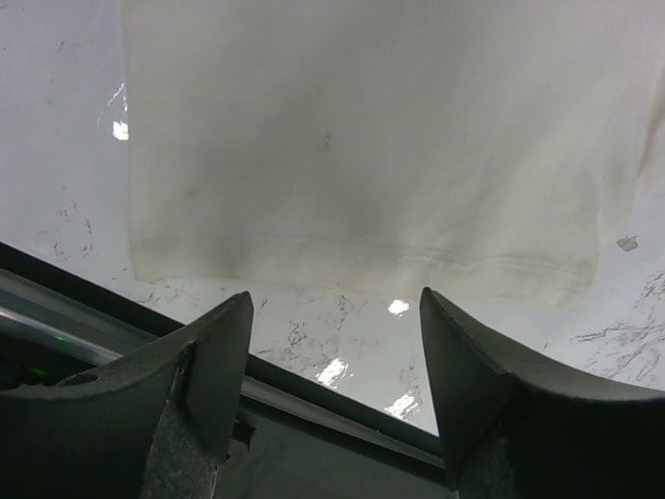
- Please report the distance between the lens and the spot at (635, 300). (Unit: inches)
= 7.6
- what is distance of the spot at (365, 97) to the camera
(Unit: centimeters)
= 13.2
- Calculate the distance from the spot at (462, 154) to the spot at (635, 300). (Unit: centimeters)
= 12.4
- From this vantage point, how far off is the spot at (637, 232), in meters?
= 0.172
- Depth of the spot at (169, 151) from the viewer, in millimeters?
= 134
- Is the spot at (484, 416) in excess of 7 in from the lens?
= nope
